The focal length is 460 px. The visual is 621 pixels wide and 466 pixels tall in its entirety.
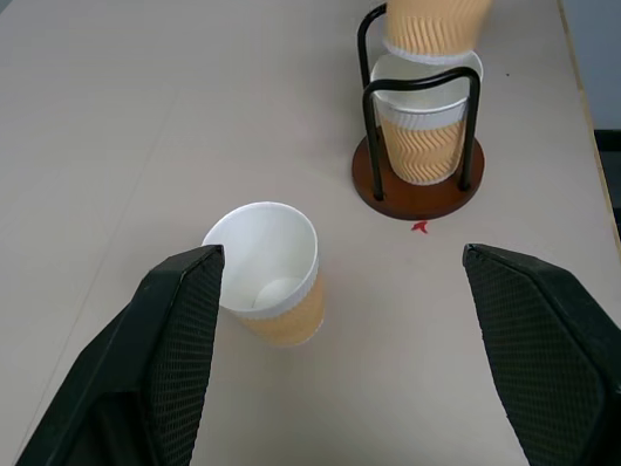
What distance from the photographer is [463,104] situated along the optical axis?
28.9 cm

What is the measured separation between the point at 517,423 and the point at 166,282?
6.7cm

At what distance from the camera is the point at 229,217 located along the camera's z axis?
0.274 meters

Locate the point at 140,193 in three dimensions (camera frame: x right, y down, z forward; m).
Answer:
(-0.154, -0.036, 0.411)

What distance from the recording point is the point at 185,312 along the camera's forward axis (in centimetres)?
7.6

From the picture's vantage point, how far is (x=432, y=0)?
242 mm

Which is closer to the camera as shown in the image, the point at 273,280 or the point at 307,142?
the point at 273,280

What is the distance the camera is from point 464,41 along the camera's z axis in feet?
0.870

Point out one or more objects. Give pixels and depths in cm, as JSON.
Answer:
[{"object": "lone cup", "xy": [267, 274], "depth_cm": 31.4}]

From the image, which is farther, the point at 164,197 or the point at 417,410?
the point at 164,197

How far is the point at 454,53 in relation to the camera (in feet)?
0.885

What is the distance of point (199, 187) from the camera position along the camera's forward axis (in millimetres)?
403

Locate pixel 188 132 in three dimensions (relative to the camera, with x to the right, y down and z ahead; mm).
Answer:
(-120, -98, 445)

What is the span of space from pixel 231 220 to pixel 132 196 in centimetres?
17.8

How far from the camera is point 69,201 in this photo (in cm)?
41.8

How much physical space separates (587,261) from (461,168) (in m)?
0.109

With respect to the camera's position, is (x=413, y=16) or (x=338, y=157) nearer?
(x=413, y=16)

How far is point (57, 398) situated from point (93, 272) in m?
0.343
